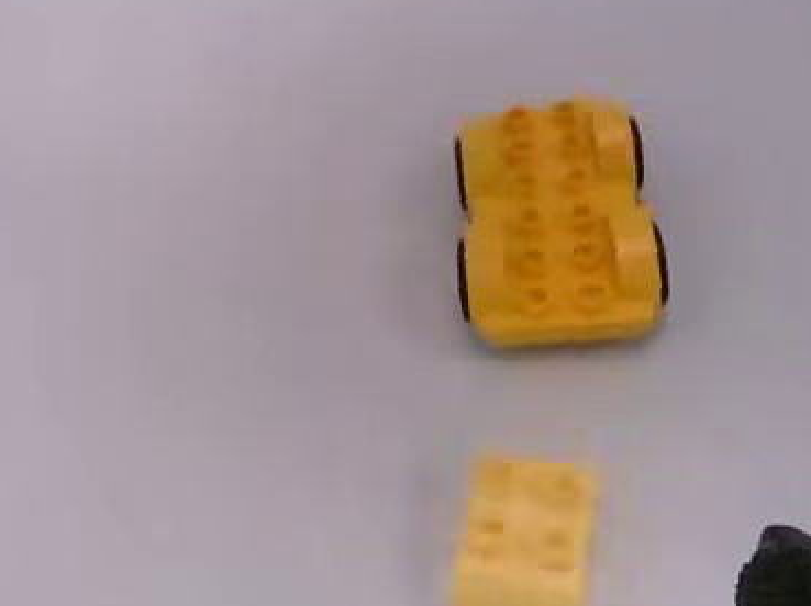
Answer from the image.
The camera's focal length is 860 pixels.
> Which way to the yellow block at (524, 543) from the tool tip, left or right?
Right.
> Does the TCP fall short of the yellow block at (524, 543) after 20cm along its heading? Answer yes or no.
No
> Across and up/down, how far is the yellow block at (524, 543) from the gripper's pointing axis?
5.2cm to the right / 8.4cm down.
